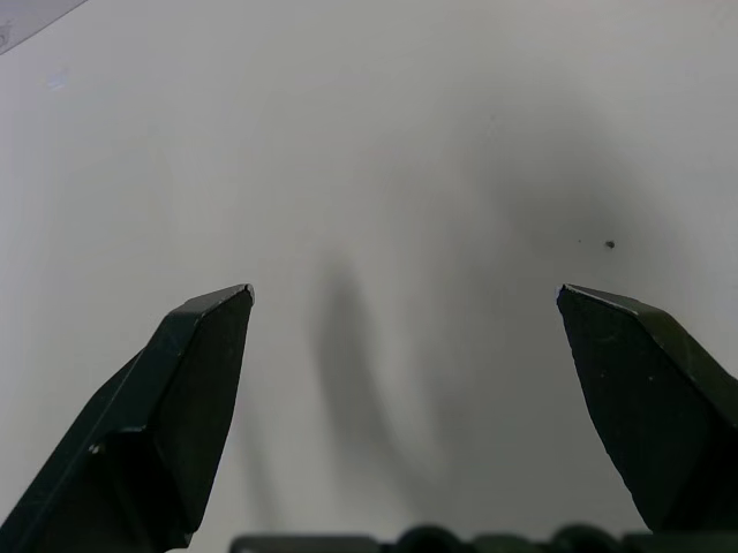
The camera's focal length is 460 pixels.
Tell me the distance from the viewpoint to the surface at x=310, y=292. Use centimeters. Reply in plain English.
It's 16 centimeters away.
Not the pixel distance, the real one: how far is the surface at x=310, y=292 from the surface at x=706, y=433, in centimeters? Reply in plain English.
Roughly 12 centimeters in a straight line.
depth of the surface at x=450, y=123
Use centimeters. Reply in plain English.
I'd say 16 centimeters.
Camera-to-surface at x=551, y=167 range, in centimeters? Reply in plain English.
Estimated at 14 centimeters.
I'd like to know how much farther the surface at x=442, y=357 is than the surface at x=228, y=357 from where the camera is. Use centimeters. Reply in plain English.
5 centimeters.
